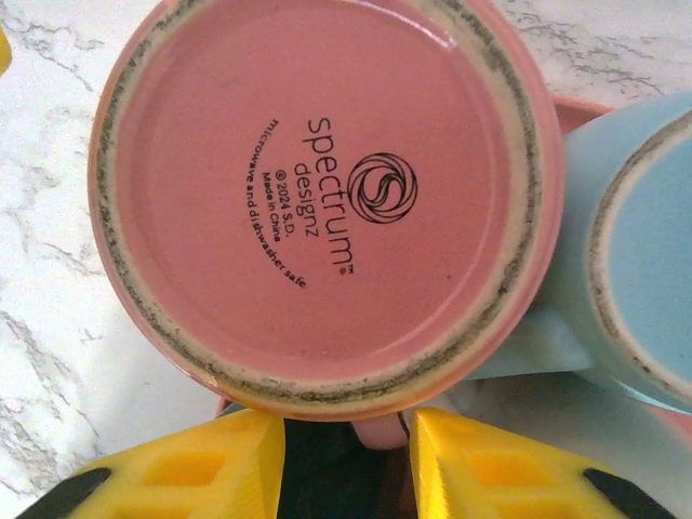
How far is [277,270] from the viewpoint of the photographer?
7.5cm

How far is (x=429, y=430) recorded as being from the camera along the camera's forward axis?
78mm

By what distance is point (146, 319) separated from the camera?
74 mm

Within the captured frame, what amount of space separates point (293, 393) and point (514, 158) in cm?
5.3

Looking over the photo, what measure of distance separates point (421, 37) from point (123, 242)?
6.0 centimetres

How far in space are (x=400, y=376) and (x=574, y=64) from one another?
0.163 metres

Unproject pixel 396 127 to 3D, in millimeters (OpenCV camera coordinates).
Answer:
(8, -22, 70)

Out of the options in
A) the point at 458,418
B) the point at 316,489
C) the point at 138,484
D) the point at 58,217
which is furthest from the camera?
the point at 58,217

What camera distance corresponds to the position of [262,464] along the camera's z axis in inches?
2.94

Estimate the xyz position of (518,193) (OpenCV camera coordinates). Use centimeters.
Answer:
(2.7, -1.1, 6.7)

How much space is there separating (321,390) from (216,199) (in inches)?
1.49

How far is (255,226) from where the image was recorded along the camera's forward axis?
0.075 metres

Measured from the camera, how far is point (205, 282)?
7.5 cm

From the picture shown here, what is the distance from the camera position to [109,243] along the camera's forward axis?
0.241 feet

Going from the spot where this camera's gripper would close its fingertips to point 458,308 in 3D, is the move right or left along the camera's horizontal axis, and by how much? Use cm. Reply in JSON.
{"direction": "right", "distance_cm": 1.8}

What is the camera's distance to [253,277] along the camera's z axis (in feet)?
0.246

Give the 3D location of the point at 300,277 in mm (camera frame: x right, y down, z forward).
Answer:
(-8, 2, 75)

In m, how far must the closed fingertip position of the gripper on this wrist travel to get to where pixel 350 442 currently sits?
0.054

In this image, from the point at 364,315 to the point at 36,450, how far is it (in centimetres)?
27.6

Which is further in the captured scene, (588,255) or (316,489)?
(316,489)

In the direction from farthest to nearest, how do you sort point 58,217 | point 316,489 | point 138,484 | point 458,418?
point 58,217
point 316,489
point 458,418
point 138,484

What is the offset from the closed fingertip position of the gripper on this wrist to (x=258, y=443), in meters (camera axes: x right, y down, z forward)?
(-0.016, -0.005, -0.020)

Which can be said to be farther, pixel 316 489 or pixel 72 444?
pixel 72 444

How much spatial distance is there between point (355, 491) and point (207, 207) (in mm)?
107

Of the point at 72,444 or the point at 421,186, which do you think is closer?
the point at 421,186

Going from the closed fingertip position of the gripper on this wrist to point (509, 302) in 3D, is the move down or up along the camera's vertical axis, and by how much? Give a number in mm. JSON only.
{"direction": "up", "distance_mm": 30}

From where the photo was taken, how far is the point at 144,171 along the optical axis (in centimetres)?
7.3
